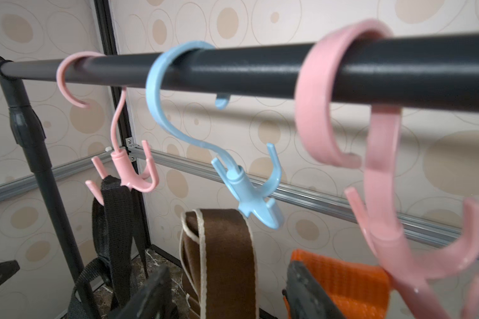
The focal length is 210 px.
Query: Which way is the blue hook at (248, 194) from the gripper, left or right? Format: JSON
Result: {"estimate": "right"}
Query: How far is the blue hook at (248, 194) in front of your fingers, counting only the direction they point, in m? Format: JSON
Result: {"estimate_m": 0.054}
